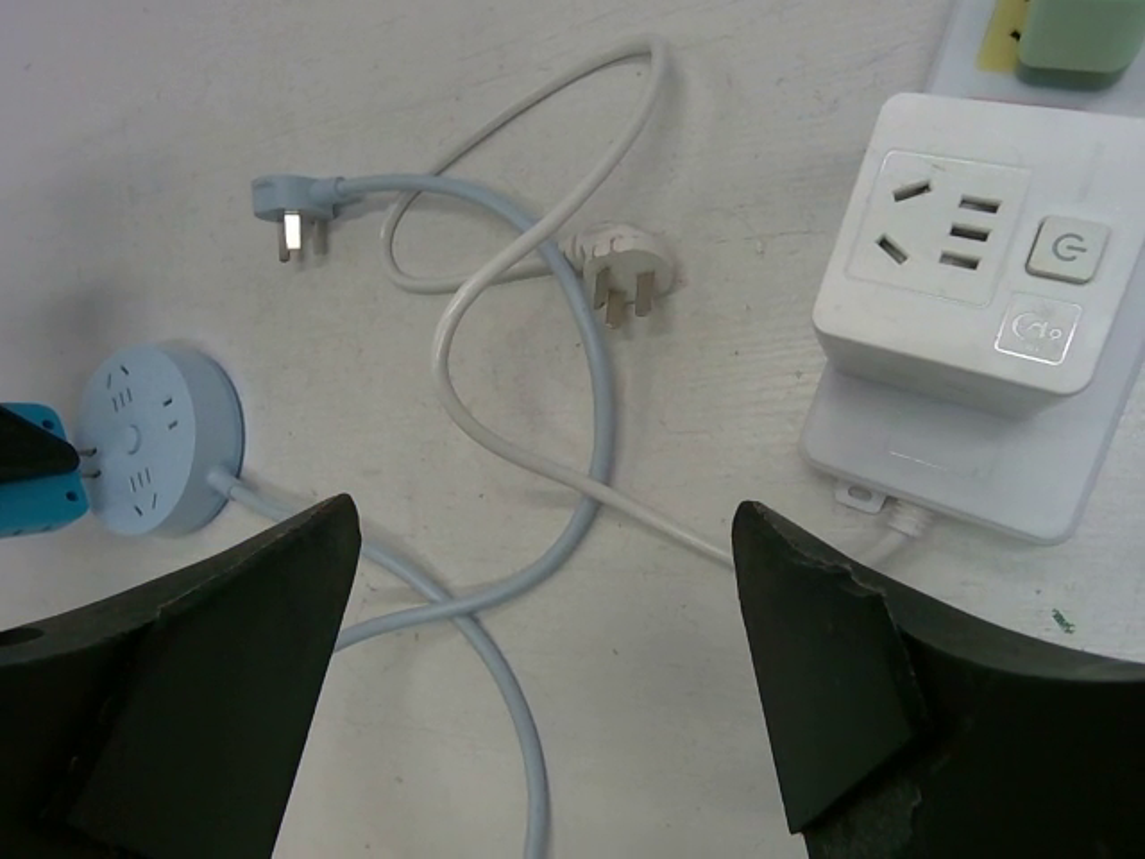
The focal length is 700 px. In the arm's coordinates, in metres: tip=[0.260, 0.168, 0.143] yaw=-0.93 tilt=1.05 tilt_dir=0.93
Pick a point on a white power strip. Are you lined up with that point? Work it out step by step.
White power strip: pixel (975, 433)
Where the gripper would land, going straight down: (707, 512)
Gap right in the picture ≈ 0.088 m
Gap up in the picture ≈ 0.024 m
Picture right, in the arm's axes = (cos(yaw), sin(yaw)) = (cos(-0.93), sin(-0.93)) = (0.598, -0.802)
Picture up, in the arm's axes = (-sin(yaw), cos(yaw)) = (0.802, 0.598)
Move = gap right × picture right + gap up × picture up = 0.088 × (0.598, -0.802) + 0.024 × (0.802, 0.598) = (0.072, -0.056) m
Target = tip + move = (0.260, 0.168) + (0.072, -0.056) = (0.332, 0.112) m
Distance to move = √(0.072² + (-0.056)²) = 0.091 m
Lined up (within 0.02 m)? 0.091 ≥ 0.02, so no
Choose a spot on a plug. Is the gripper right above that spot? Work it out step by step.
Plug: pixel (627, 263)
Where the gripper would land, going straight down: (707, 512)
Gap right in the picture ≈ -0.022 m
Gap up in the picture ≈ 0.091 m
Picture right, in the arm's axes = (cos(yaw), sin(yaw)) = (cos(-0.93), sin(-0.93)) = (0.598, -0.802)
Picture up, in the arm's axes = (-sin(yaw), cos(yaw)) = (0.802, 0.598)
Move = gap right × picture right + gap up × picture up = -0.022 × (0.598, -0.802) + 0.091 × (0.802, 0.598) = (0.060, 0.072) m
Target = tip + move = (0.260, 0.168) + (0.060, 0.072) = (0.320, 0.240) m
Distance to move = √(0.060² + 0.072²) = 0.094 m
Lined up (within 0.02 m)? 0.094 ≥ 0.02, so no
